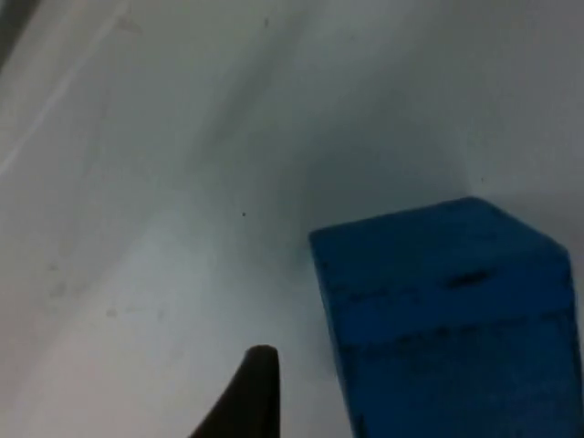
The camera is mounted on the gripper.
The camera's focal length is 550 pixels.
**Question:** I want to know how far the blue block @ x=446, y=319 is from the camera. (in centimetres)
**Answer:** 11.8

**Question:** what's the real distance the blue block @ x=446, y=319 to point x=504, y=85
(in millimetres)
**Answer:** 81

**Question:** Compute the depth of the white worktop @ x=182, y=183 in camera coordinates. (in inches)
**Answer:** 6.4

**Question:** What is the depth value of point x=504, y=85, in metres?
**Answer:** 0.162

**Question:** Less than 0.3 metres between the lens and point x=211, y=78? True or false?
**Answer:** True.

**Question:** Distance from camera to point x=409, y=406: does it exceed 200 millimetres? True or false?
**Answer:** False.

